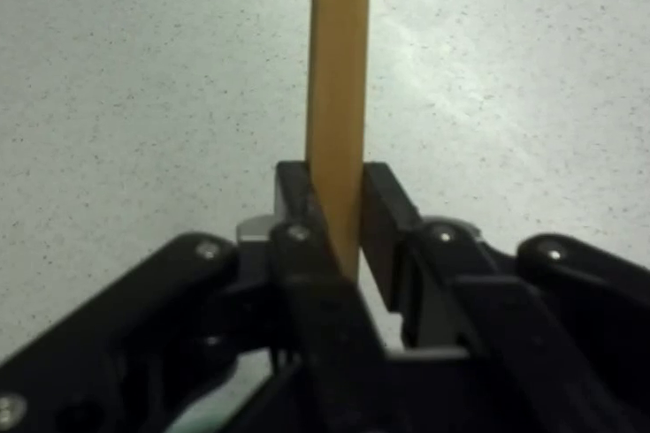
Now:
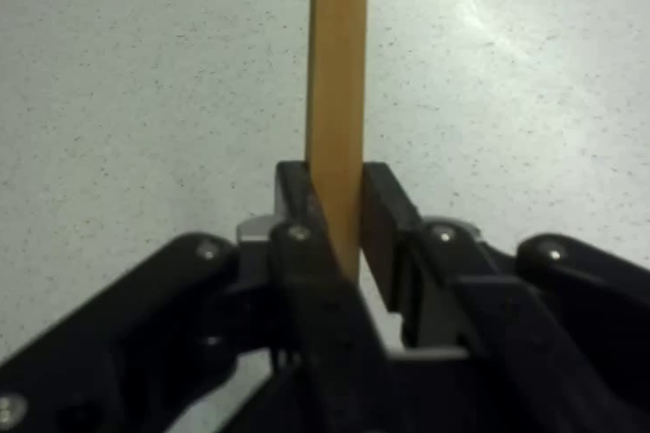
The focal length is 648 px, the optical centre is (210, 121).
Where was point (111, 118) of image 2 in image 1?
[51, 199]
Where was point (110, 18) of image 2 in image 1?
[42, 87]
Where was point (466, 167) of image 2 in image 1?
hidden
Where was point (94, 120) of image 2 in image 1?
[32, 202]
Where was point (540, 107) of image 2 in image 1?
[483, 170]
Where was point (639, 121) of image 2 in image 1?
[578, 182]
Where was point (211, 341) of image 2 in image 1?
on the gripper
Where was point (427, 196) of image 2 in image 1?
hidden
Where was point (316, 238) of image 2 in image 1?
on the gripper
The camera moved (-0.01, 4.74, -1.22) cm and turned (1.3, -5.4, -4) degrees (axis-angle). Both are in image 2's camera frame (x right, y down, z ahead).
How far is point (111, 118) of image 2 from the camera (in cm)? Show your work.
In image 1: (51, 199)
Lens distortion: small
Without the rotation = (51, 199) rotated by (-1.3, 5.4, 4) degrees = (109, 203)
Parallax in y = 203 − 118 = 85 px
Pixels from centre = 203 − 121 = 82 px
Depth = (focal length × move down − pixels from centre × move ahead) ÷ parallax = (648 × 4.74 − 82 × (-1.22)) ÷ 85 = (3071.52 − (-100.04)) ÷ 85 = 3171.56 ÷ 85 = 37.3 cm
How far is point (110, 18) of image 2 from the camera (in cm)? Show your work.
In image 1: (42, 87)
Lens distortion: small
Without the rotation = (42, 87) rotated by (-1.3, 5.4, 4) degrees = (108, 93)
Parallax in y = 93 − 18 = 75 px
Pixels from centre = 93 − 121 = -28 px
Depth = (focal length × move down − pixels from centre × move ahead) ÷ parallax = (648 × 4.74 − (-28) × (-1.22)) ÷ 75 = (3071.52 − 34.16) ÷ 75 = 3037.36 ÷ 75 = 40.5 cm
